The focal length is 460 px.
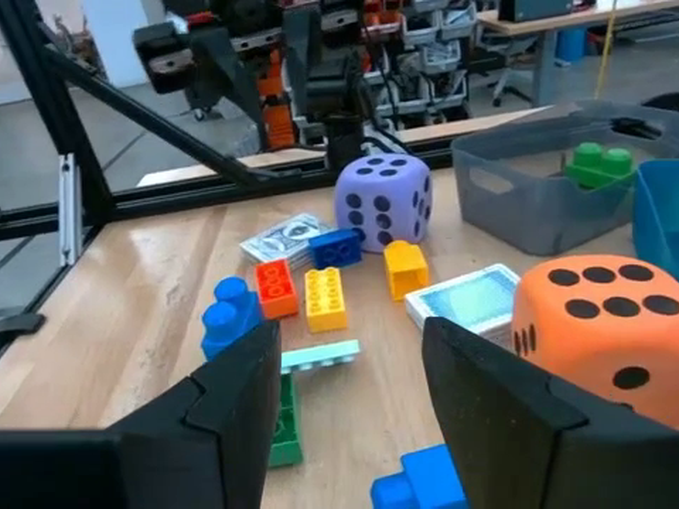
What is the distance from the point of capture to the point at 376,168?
1.492 ft

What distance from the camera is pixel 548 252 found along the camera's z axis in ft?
1.406

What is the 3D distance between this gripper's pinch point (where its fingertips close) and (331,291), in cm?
28.7

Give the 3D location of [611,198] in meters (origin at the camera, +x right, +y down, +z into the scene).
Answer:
(0.243, -0.050, 0.428)

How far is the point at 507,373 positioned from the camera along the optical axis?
7.7 cm

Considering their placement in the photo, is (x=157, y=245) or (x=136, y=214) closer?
(x=157, y=245)

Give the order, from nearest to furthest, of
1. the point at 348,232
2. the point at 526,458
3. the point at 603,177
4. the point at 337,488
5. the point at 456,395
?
1. the point at 526,458
2. the point at 456,395
3. the point at 337,488
4. the point at 348,232
5. the point at 603,177

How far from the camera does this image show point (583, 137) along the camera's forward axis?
0.568 m

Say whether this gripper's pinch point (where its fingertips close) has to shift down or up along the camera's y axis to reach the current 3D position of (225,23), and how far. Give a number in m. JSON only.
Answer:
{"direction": "up", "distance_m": 0.197}

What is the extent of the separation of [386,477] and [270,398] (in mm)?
183

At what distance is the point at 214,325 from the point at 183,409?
0.904 ft

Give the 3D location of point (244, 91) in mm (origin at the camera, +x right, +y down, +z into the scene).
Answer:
(-72, -122, 338)

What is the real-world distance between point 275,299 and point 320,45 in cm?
21.3

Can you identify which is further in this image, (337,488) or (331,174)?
(331,174)

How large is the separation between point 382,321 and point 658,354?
0.194 metres

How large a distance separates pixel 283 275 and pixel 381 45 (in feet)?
6.131

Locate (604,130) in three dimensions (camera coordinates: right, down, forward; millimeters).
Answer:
(300, -141, 542)

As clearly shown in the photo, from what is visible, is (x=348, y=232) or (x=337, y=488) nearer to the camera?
(x=337, y=488)

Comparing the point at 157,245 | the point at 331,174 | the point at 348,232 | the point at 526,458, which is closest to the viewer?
the point at 526,458

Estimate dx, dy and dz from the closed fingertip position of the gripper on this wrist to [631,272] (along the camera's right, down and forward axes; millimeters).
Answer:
(164, -9, 164)

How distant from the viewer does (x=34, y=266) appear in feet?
7.742

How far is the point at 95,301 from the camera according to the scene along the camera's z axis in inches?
18.52

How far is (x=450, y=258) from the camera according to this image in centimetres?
45.1

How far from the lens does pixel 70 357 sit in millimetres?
398

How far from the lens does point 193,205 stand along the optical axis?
2.085 feet

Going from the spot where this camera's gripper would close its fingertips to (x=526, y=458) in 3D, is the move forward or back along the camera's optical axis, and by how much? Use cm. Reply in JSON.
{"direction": "back", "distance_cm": 4.3}

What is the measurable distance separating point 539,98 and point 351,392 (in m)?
2.564
